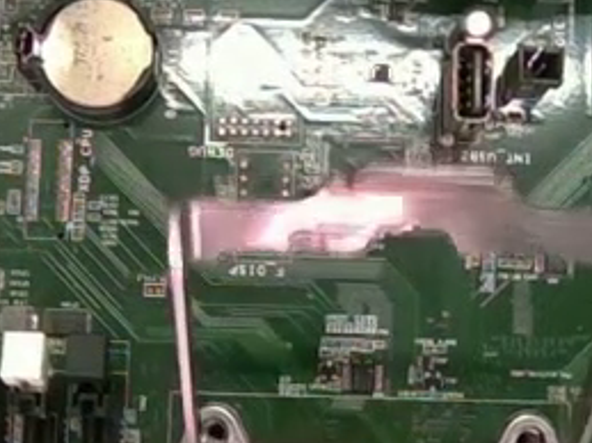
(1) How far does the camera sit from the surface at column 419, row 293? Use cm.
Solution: 16.2 centimeters
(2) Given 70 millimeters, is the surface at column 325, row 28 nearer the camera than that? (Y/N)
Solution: N
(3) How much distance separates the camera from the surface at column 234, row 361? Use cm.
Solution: 16.0 centimeters
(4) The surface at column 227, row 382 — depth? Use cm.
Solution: 15.9 centimeters
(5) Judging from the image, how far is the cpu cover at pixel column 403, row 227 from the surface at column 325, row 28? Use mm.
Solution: 39 millimeters
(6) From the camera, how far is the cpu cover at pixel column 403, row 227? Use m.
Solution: 0.164 meters
